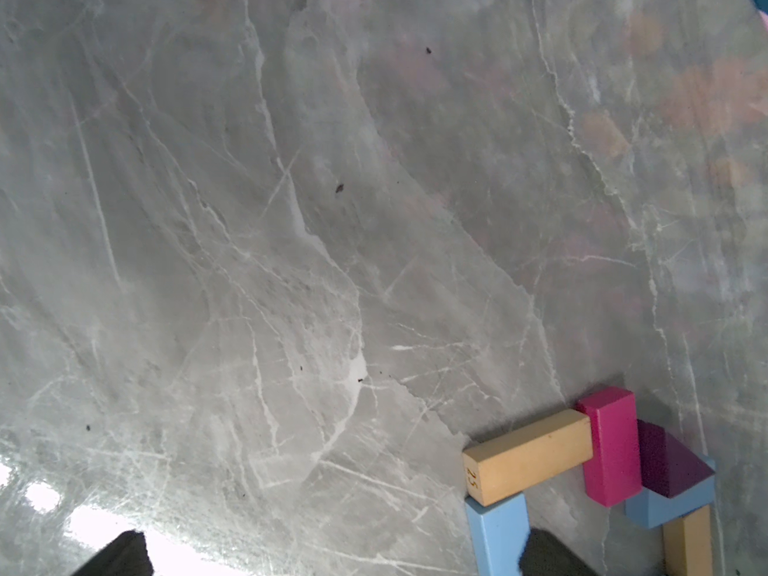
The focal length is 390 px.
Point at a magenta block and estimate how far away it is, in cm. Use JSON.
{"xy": [611, 470], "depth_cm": 23.0}
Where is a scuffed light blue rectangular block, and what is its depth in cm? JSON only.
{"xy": [650, 509], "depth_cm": 24.4}
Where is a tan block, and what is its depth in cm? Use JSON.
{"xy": [526, 456], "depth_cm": 21.0}
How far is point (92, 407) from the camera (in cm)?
15.6
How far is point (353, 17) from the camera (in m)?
0.171
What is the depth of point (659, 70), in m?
0.228
